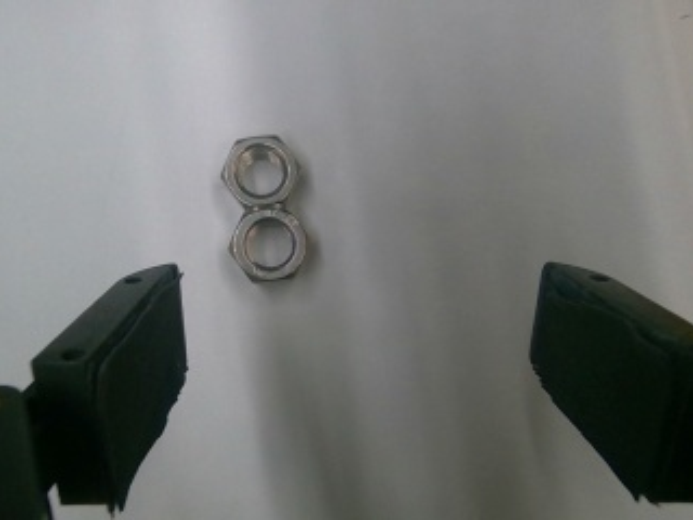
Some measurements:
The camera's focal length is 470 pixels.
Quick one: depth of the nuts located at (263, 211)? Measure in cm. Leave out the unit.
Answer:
13.8
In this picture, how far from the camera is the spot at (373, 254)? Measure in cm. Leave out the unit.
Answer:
14.6
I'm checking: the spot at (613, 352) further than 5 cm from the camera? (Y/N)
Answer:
Y
